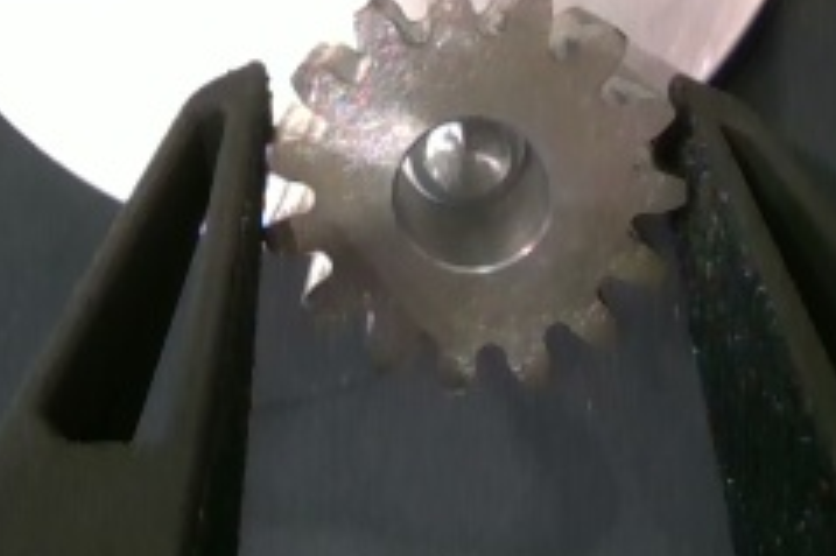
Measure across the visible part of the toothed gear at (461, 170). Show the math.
True size: about 3.5 cm
Endpoints: (288, 119), (630, 221)
Size in the image = sqrt((630 - 288)^2 + (221 - 119)^2) = 357 px
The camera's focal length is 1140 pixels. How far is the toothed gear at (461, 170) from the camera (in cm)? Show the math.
Distance from the camera = focal length * true size / size in the image = 1140 * 3.5 / 357 = 11.2 cm
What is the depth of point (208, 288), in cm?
8.9
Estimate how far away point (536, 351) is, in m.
0.112
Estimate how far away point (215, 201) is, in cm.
9.8
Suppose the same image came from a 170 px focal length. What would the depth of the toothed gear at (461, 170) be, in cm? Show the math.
Distance from the camera = focal length * true size / size in the image = 170 * 3.5 / 357 = 1.7 cm
